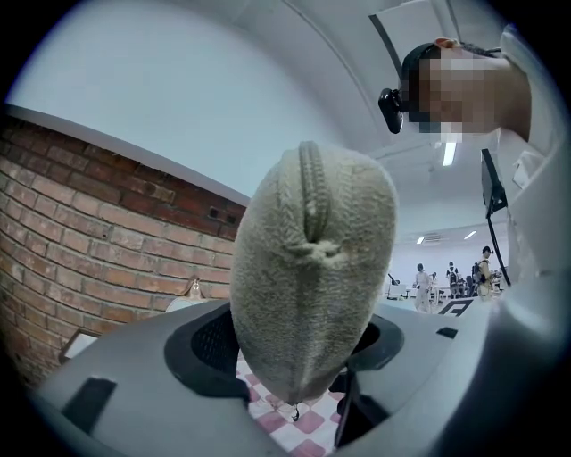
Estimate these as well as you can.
- I'd like the distance from the camera to point (409, 250).
[1] 64 inches
[2] 117 inches
- 2
- Please tell me the depth of point (159, 213) as seen from the camera.
[1] 14 inches
[2] 22 inches
[3] 36 inches
[4] 9 inches
- 1
- the camera and point (398, 263) less than 87 inches apart?
[1] Yes
[2] No
- 2
- Find the difference in distance from the camera, point (214, 195) versus point (252, 275).
[1] 17 inches
[2] 27 inches
- 1
- Report the depth value at point (265, 303). No need to be exact.
- 2 inches
- does point (166, 270) sit further than 30 inches away from the lens
[1] Yes
[2] No
- 2
